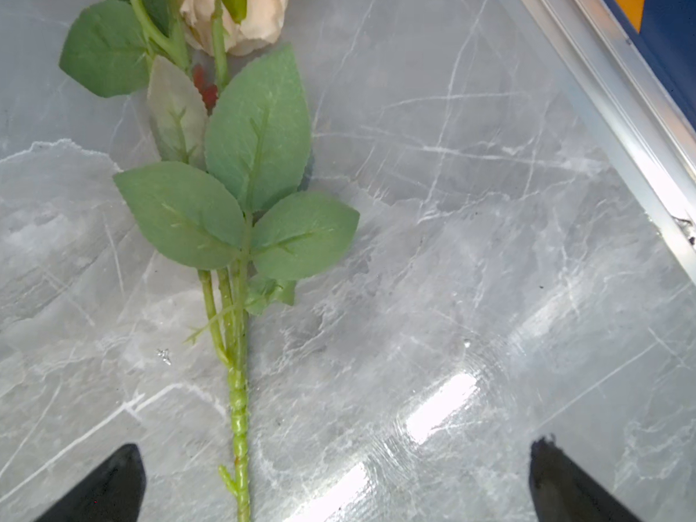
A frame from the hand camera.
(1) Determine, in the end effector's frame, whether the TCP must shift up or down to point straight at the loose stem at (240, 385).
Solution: down
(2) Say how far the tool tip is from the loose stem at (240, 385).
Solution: 69 millimetres
